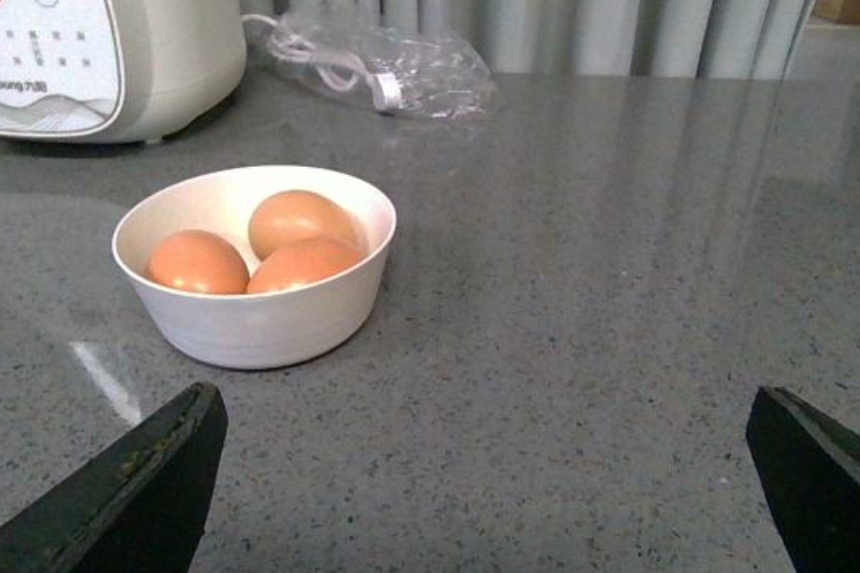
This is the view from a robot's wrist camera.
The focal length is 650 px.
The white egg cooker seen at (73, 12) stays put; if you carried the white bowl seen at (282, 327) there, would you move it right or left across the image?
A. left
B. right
A
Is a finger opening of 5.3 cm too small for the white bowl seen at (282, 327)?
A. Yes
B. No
A
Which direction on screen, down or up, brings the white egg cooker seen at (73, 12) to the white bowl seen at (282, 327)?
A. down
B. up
A
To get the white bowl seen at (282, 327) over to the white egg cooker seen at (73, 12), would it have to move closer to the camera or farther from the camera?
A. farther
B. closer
A
